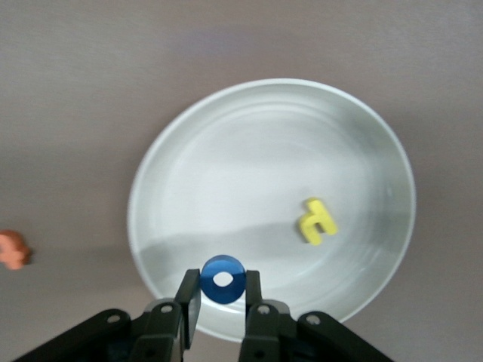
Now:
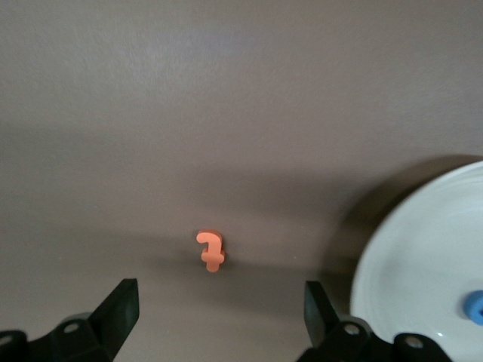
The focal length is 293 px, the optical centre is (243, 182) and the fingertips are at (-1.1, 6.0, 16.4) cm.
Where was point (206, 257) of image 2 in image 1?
[4, 257]
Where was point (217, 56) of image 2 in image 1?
out of view
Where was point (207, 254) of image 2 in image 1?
[4, 254]
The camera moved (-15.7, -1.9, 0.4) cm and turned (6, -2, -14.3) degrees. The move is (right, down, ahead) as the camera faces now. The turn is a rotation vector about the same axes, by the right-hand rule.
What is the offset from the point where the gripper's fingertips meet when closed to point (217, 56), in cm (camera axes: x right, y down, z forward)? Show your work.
In image 1: out of view, so can't triangulate
Estimated depth ≈ 19.2 cm
Right of the camera = (x - centre x) × depth / focal length = (217 - 243) × 19.2 / 293 = -1.7 cm
Down from the camera = (y - centre y) × depth / focal length = (56 - 182) × 19.2 / 293 = -8.3 cm
Offset = (right, down, depth) - fingertips = (-1.7, -8.3, 19.2) - (-1.1, 6.0, 16.4) = (-0.6, -14.3, 2.8) cm
Between the fingers? no
